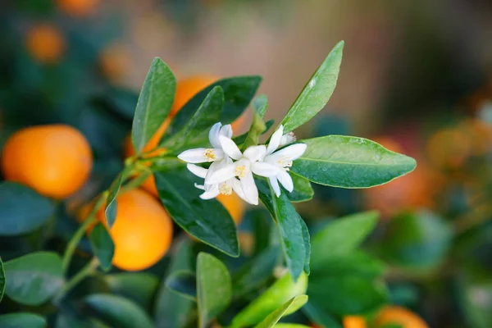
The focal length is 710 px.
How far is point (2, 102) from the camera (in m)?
0.509
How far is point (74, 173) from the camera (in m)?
0.347
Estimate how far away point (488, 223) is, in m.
0.476
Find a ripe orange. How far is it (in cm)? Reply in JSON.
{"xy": [136, 230], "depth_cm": 32.1}
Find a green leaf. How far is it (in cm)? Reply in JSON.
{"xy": [350, 161], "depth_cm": 27.1}
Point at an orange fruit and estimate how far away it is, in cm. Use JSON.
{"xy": [45, 43], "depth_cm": 62.8}
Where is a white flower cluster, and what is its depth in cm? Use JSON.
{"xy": [242, 163], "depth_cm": 25.8}
